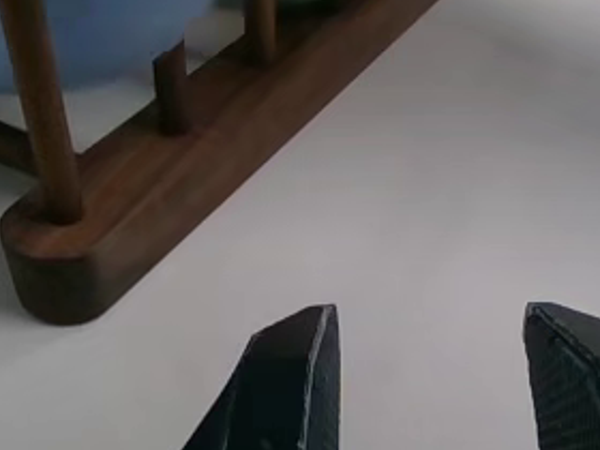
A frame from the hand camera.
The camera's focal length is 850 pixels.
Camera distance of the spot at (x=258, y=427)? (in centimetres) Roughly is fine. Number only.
7

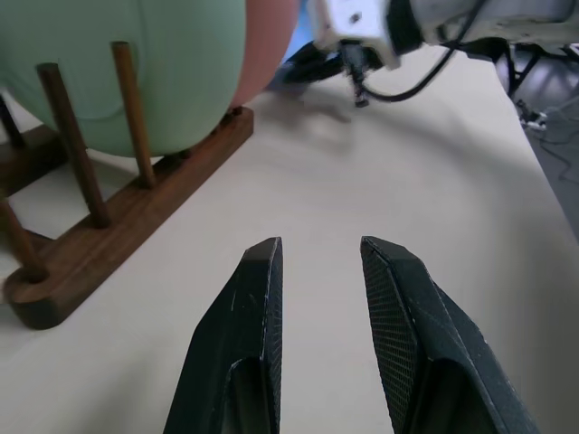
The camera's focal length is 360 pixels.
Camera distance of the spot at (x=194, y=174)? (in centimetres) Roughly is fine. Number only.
24

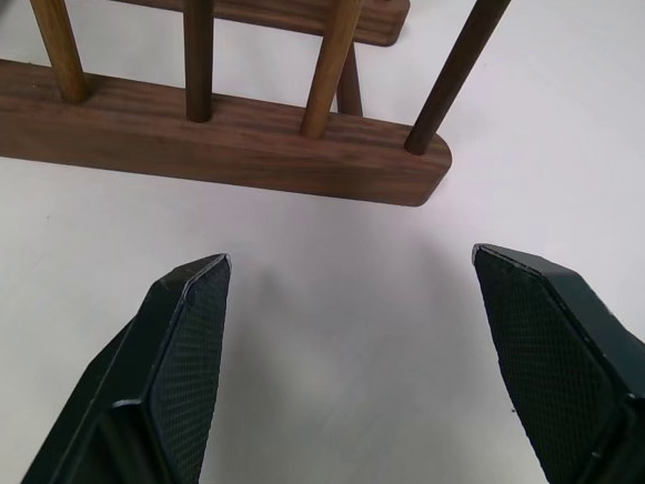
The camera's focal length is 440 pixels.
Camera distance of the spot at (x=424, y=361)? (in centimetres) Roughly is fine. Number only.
13

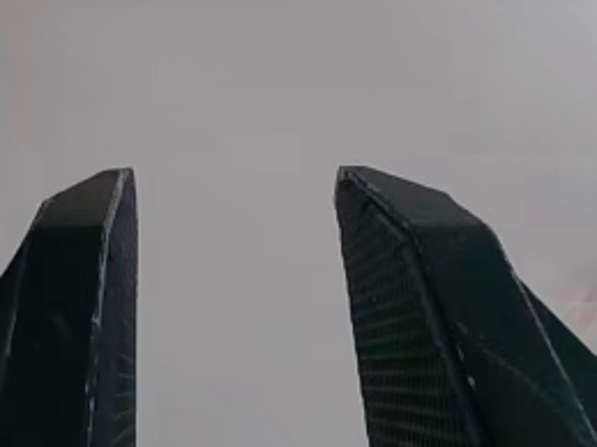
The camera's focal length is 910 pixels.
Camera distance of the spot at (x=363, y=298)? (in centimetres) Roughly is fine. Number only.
9

